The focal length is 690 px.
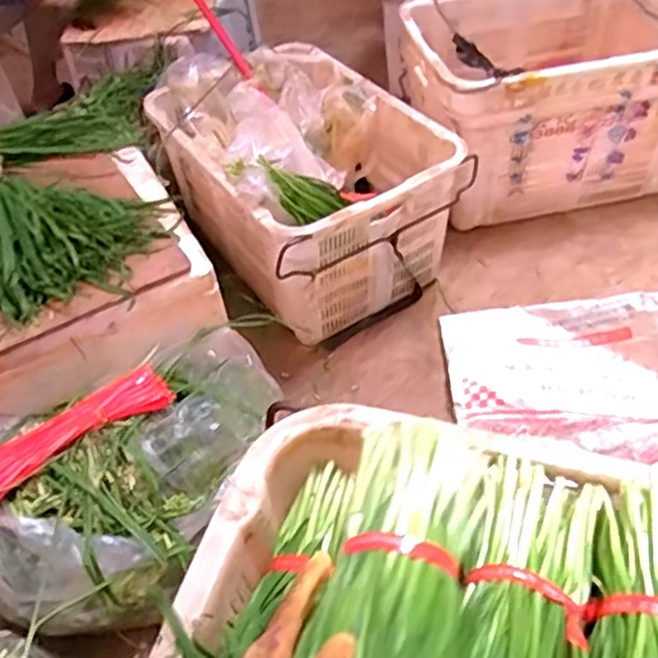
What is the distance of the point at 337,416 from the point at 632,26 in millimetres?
1876

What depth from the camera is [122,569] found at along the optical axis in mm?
1087

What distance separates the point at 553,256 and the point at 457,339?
17.07 inches

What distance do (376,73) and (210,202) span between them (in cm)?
132.3

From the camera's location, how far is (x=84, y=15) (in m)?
2.05

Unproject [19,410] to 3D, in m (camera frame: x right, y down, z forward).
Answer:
(-0.565, 0.149, 1.258)

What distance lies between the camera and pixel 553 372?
152.0cm

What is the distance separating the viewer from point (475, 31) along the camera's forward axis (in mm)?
1926

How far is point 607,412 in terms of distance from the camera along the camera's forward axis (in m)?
1.44

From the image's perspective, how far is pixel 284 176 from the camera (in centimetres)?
147.5

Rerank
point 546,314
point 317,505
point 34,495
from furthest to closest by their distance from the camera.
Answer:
point 546,314 > point 34,495 > point 317,505

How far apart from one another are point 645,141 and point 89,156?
1.40m

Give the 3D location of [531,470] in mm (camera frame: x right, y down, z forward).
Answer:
(155, 108, 526)

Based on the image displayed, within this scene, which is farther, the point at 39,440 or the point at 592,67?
the point at 592,67

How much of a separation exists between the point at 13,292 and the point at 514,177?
124.2 centimetres

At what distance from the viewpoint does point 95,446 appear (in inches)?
45.15

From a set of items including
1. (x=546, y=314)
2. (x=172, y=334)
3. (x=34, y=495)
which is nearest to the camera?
(x=34, y=495)

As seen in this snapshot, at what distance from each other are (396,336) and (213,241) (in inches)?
20.88

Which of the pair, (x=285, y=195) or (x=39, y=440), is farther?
(x=285, y=195)

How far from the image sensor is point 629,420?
1427 mm

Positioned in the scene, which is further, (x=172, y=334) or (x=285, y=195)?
(x=285, y=195)

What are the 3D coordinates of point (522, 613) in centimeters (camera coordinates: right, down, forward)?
(12.5, 18.4, 44.4)

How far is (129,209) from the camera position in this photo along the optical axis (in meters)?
1.33
